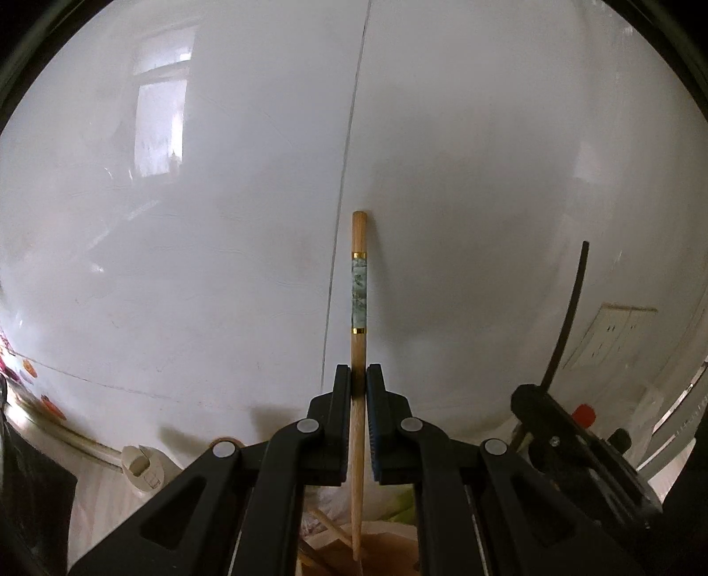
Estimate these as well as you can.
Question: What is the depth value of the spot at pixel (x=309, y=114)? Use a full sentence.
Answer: From the lens, the spot at pixel (x=309, y=114) is about 82 mm away.

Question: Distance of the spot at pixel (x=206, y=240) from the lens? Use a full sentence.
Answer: The depth of the spot at pixel (x=206, y=240) is 105 mm.

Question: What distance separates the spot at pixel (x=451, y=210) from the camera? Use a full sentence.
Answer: The spot at pixel (x=451, y=210) lies at roughly 111 mm from the camera.

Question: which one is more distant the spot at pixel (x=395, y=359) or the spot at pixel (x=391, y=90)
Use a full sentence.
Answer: Of the spot at pixel (x=395, y=359) and the spot at pixel (x=391, y=90), the one sitting further away is the spot at pixel (x=395, y=359).

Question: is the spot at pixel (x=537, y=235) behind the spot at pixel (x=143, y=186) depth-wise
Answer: Yes

